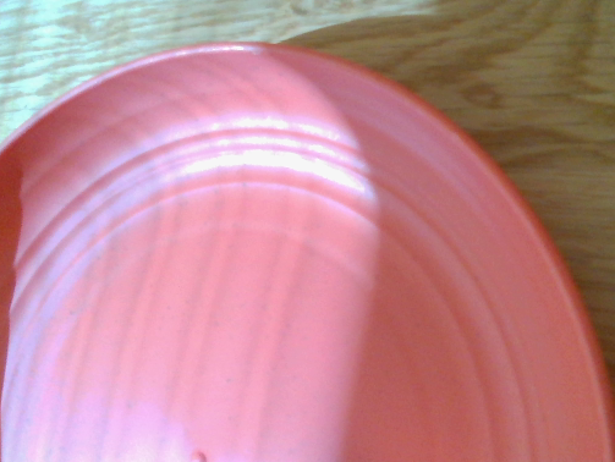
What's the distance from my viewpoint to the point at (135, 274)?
9.4in
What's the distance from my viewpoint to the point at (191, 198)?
9.3in
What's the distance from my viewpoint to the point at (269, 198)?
8.8in
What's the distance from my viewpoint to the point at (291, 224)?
8.6in
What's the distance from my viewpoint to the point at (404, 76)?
8.6in
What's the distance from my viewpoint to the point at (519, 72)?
8.0in
